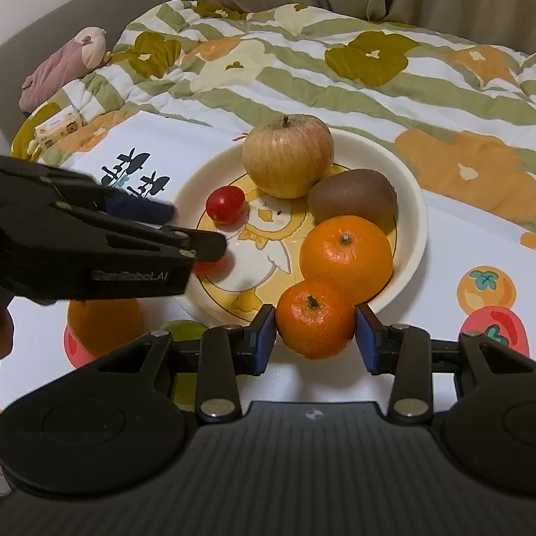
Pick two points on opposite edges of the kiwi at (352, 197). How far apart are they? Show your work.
True size ≈ 6.5 cm
Endpoints: (309, 192), (397, 204)
Size in pixels = √((397 - 309)² + (204 - 192)²) = 89 px
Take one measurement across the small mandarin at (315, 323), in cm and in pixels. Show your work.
True size ≈ 3.4 cm
Endpoints: (315, 280), (315, 359)
Size in pixels = 359 - 280 = 79 px
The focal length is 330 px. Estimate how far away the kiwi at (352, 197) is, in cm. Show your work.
Distance from the camera = focal length × true size / size in pixels = 330 × 6.5 / 89 = 24.1 cm
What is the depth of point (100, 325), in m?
0.182
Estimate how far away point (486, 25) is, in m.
0.857
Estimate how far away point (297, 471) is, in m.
0.041
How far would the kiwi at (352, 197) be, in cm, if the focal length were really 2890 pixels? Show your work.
Distance from the camera = focal length × true size / size in pixels = 2890 × 6.5 / 89 = 211.1 cm
